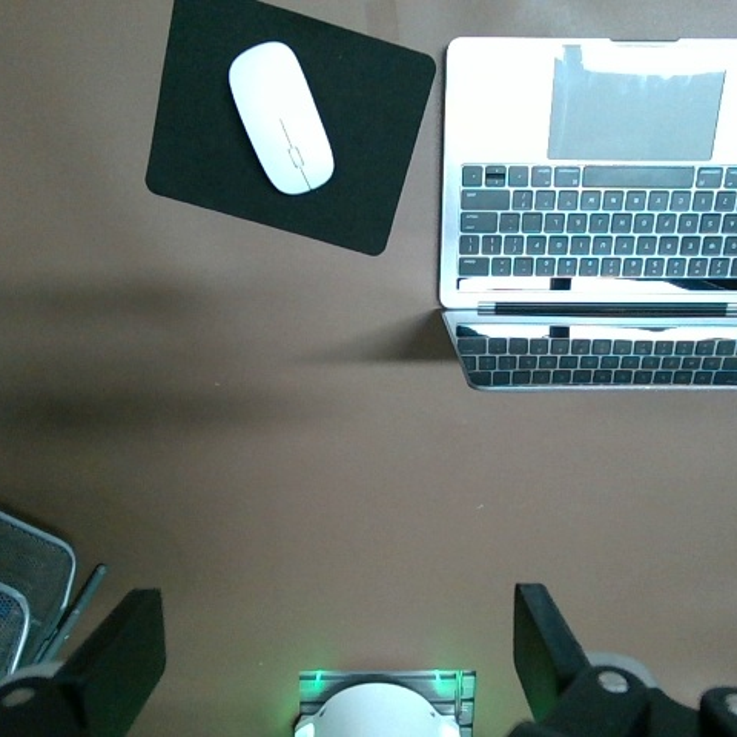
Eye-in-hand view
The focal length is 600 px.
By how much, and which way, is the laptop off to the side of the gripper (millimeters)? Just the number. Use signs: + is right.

+211

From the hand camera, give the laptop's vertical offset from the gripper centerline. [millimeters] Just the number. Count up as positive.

+195

